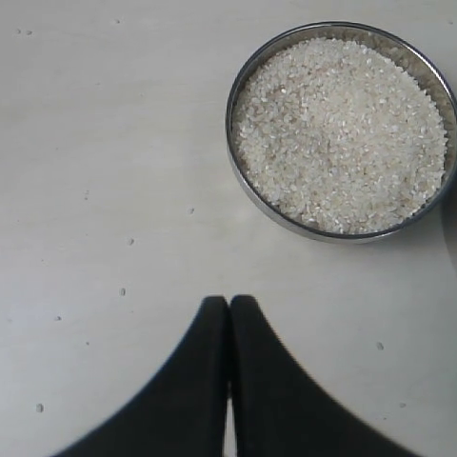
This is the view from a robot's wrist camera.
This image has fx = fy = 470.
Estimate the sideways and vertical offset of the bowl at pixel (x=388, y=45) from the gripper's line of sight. right: 4.0 in and up: 2.5 in
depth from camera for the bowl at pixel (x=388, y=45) around 11.6 in
